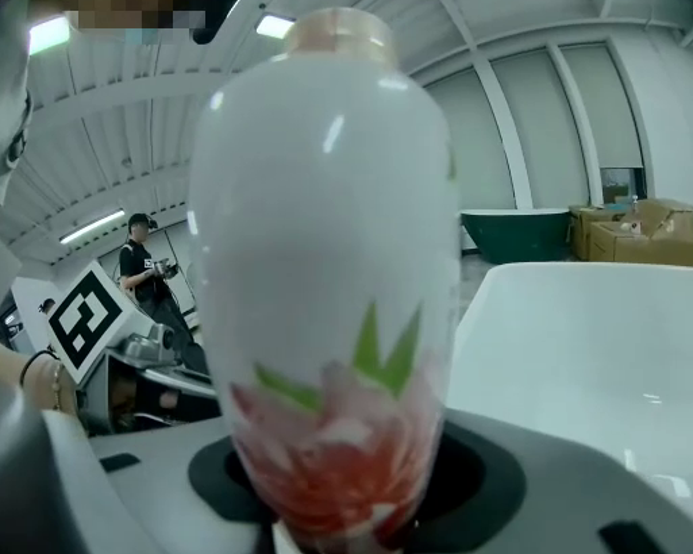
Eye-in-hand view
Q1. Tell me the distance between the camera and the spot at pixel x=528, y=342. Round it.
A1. 0.4 metres

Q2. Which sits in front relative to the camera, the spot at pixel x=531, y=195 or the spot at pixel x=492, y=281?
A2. the spot at pixel x=492, y=281

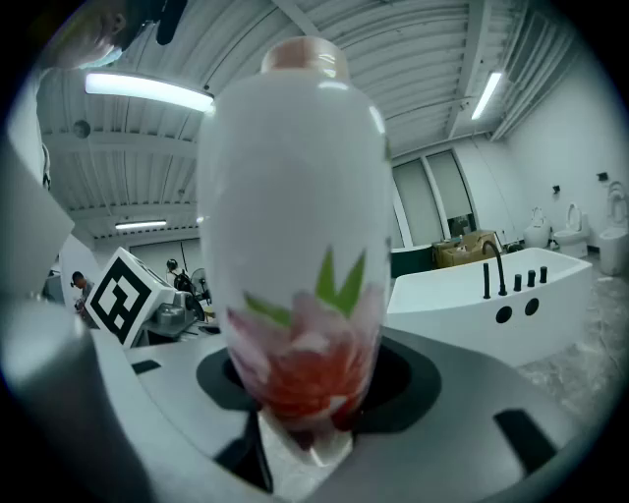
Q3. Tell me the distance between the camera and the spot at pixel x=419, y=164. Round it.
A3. 3.0 metres

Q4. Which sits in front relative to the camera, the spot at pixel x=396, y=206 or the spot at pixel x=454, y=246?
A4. the spot at pixel x=454, y=246

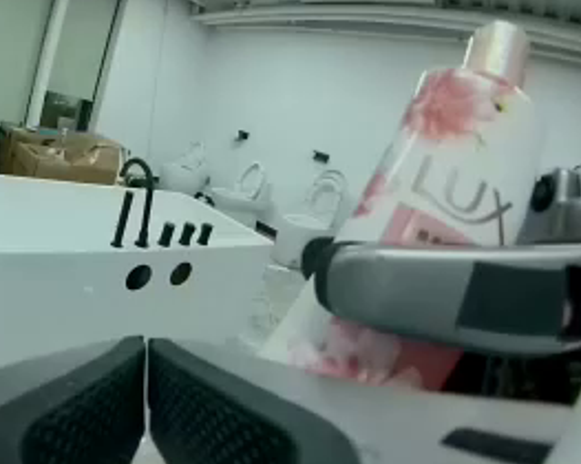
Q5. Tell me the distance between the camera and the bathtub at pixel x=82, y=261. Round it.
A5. 0.9 metres

